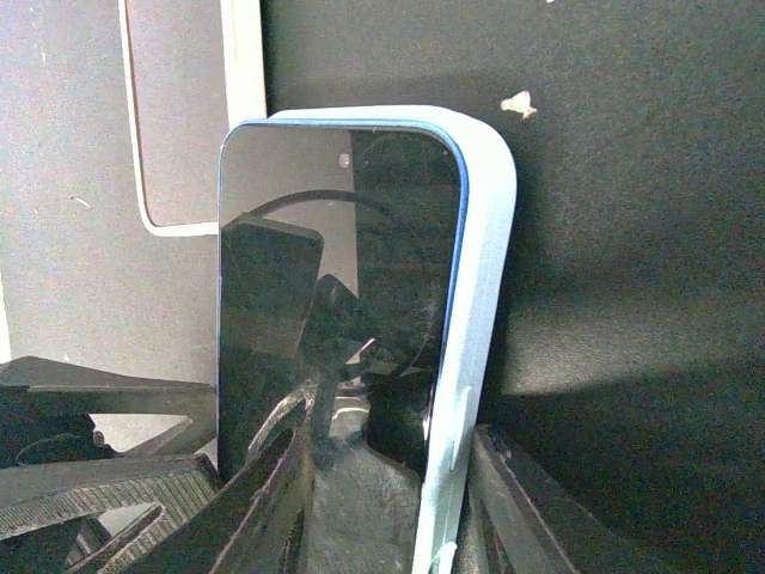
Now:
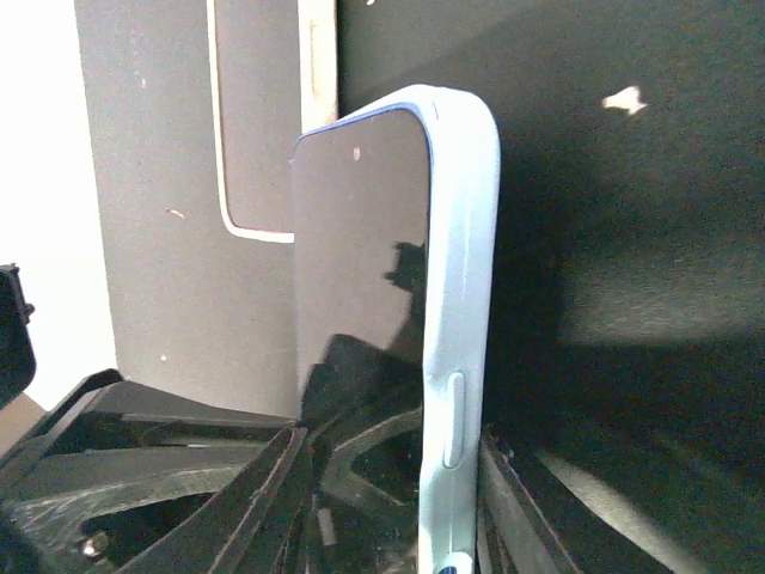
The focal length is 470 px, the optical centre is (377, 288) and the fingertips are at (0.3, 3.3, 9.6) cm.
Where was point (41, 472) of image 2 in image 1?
out of view
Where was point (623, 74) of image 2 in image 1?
[518, 79]
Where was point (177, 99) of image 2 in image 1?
[83, 78]
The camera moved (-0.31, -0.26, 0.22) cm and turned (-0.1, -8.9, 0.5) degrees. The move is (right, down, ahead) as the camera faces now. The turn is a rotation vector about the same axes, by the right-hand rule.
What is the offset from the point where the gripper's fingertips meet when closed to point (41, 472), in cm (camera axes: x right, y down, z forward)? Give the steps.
Same point in image 1: out of view, so can't triangulate
Depth ≈ 13.5 cm
Right of the camera ≈ -9.8 cm
Down from the camera ≈ 5.4 cm
From the fingertips = (right, down, depth) − fingertips = (-9.8, 5.4, 13.5) − (0.3, 3.3, 9.6) = (-10.1, 2.1, 3.9) cm
Between the fingers? no
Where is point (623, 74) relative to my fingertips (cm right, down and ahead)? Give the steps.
Same point in image 1: (518, 79)
Lens distortion: small, but the shift is too small to rely on once the turn is undone
Depth ≈ 7.8 cm
Right of the camera = (x − centre x) × depth ÷ focal length = (623 − 377) × 7.8 ÷ 470 = 4.1 cm
Down from the camera = (y − centre y) × depth ÷ focal length = (74 − 288) × 7.8 ÷ 470 = -3.6 cm
From the fingertips = (right, down, depth) − fingertips = (4.1, -3.6, 7.8) − (0.3, 3.3, 9.6) = (3.8, -6.9, -1.8) cm
Between the fingers? no
